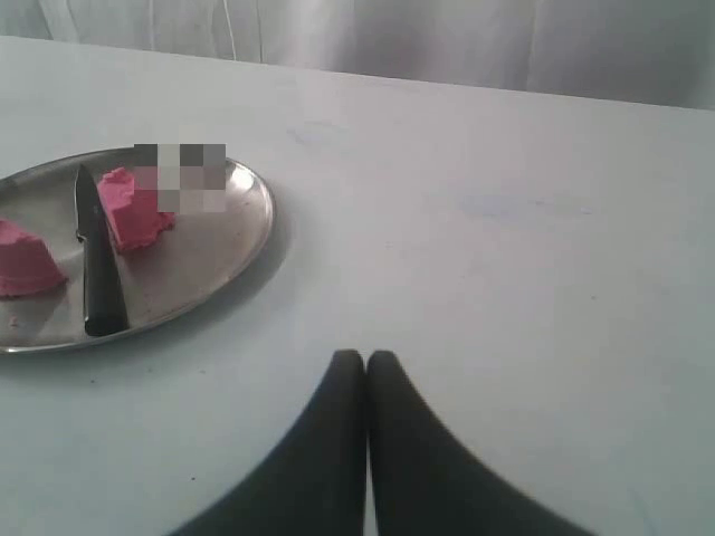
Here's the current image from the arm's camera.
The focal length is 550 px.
I want the depth gap: how far behind the plate @ (240,229) is the spot at (625,130)? Use cm.
Answer: 17.7 cm.
I want the depth gap: how far behind the spot at (208,391) is the spot at (21,277)? Use cm.
Answer: 6.4 cm.
I want the depth gap: how far behind the spot at (304,324) is the spot at (607,254)? Use cm.
Answer: 6.3 cm.
